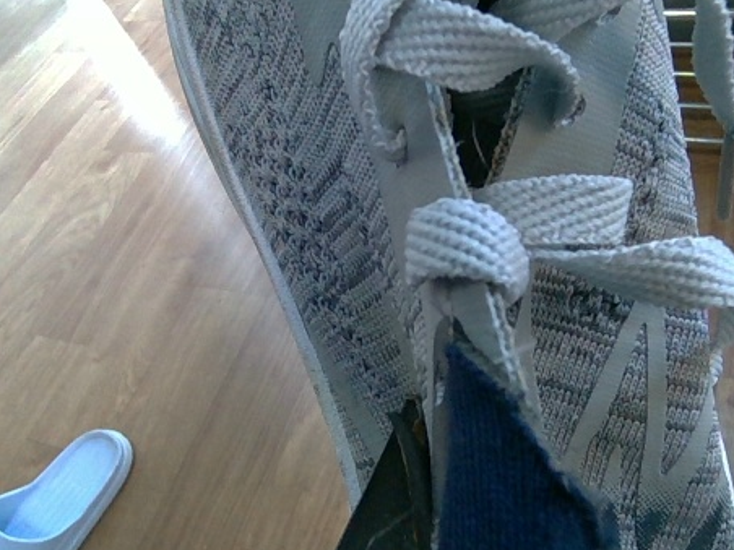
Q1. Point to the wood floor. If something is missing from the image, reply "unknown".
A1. (30, 205)

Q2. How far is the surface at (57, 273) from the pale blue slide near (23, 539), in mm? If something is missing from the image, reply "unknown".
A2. Around 405 millimetres

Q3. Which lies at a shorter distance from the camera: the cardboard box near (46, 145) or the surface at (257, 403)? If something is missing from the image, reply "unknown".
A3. unknown

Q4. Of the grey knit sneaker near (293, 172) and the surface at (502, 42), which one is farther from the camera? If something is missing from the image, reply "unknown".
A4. The grey knit sneaker near (293, 172)

